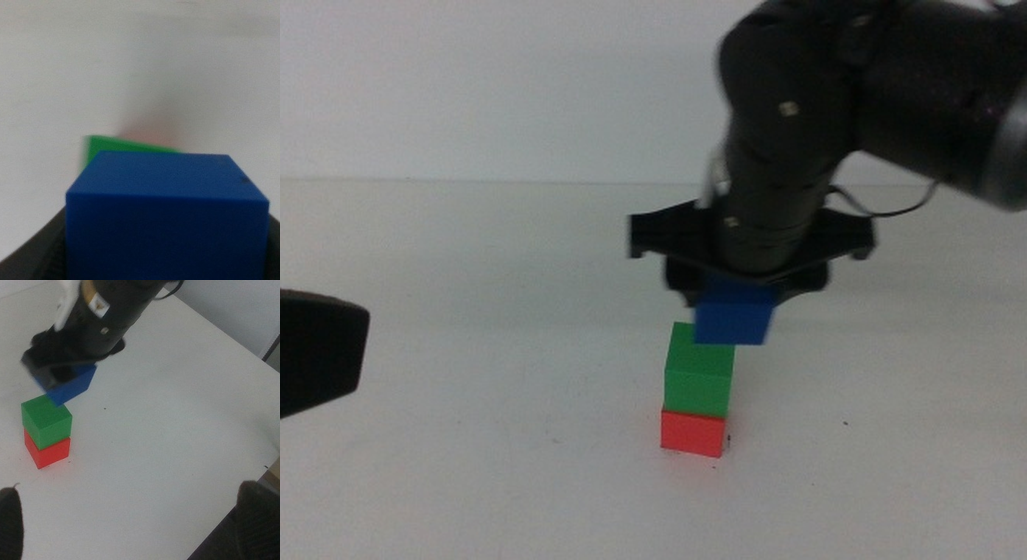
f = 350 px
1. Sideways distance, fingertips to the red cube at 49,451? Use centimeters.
left: 10.0 cm
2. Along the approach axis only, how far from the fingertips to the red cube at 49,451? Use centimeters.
roughly 34.8 cm
